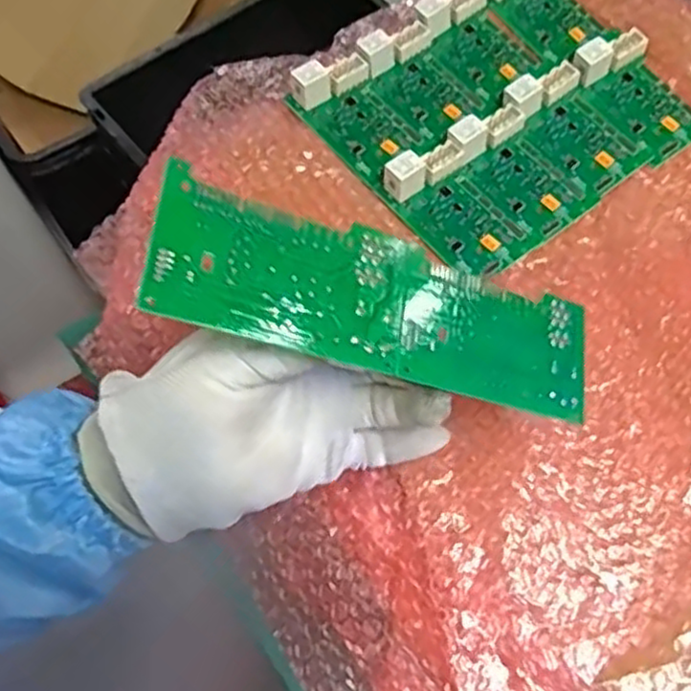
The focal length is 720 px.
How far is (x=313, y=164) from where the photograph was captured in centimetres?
48.1

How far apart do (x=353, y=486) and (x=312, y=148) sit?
0.233m

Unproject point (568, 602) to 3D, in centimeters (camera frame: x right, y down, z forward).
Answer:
(10.9, 12.6, 33.8)

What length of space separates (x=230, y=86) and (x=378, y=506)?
1.009 feet

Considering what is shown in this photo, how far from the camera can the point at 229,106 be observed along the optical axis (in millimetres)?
498

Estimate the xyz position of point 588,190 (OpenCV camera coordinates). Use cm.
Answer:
(16.1, -10.3, 47.0)

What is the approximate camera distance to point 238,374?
28.7 centimetres

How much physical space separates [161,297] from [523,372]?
0.155 meters

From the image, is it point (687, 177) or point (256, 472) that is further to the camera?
point (687, 177)

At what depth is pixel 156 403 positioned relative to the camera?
0.291 metres

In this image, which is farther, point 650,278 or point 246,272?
point 650,278

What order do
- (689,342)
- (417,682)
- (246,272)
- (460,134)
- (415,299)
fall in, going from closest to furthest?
(246,272), (415,299), (417,682), (689,342), (460,134)

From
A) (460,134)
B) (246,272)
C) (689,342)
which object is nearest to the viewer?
(246,272)

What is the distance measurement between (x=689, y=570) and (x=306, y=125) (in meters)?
0.366

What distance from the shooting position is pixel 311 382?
1.042 feet

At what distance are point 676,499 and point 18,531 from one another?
31.6cm

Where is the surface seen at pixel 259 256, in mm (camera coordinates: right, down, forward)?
(-31, -32, 268)

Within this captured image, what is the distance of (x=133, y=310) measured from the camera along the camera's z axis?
438 mm

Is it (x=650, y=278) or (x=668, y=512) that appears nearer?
(x=668, y=512)

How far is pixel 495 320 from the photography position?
313mm

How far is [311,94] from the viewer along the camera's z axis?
19.73 inches

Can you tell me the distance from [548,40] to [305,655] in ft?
1.483

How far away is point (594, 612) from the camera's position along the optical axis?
0.335 meters
